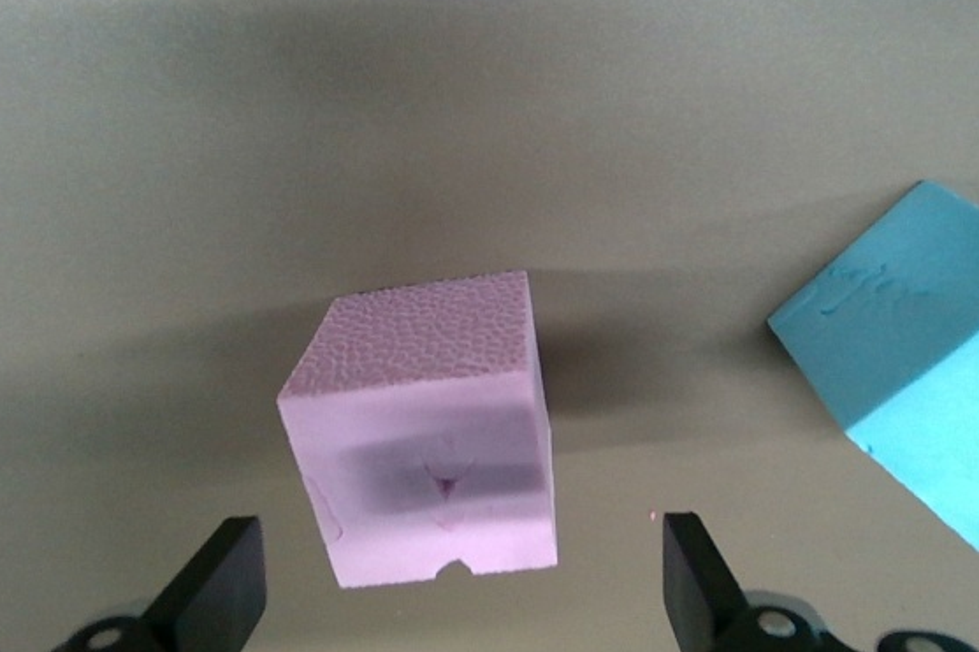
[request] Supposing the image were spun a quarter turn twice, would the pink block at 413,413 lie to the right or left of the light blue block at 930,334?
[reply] right
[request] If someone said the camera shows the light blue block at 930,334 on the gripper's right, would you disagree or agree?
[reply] agree
